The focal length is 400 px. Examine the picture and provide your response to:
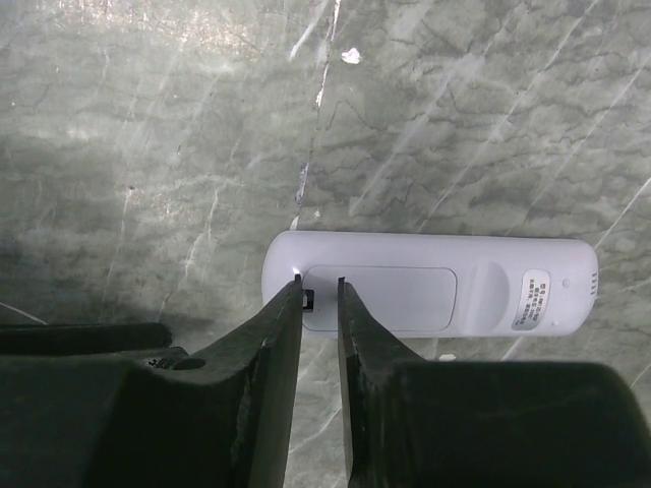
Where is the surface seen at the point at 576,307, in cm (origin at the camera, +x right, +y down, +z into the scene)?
(10.2, 2.8, 16.7)

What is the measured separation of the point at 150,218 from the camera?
0.522 ft

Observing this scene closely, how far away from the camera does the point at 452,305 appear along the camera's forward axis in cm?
16.2

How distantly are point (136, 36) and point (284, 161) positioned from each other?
0.067 meters

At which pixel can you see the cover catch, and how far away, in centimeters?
(308, 299), 15.4 centimeters

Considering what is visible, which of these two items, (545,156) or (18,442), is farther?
(545,156)

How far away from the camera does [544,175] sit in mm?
170

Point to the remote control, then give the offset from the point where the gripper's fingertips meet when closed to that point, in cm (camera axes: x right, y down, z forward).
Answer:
(437, 290), offset (4.7, 0.1, 1.0)

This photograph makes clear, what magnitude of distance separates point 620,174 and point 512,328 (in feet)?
0.274

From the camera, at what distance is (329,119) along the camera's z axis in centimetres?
15.4

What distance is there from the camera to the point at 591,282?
16.6 cm

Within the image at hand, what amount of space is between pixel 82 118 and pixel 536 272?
18.4 centimetres

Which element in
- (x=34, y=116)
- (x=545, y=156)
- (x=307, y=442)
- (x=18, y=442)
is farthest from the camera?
(x=307, y=442)

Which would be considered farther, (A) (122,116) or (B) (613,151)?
(B) (613,151)

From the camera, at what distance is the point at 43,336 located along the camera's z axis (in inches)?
5.70

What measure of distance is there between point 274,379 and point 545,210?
141 millimetres

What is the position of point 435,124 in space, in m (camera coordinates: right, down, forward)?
(0.041, -0.047, 0.159)

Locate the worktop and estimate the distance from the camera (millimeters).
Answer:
[154,153], 151 millimeters

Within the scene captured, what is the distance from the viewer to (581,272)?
6.46 inches

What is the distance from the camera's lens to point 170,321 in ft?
0.571
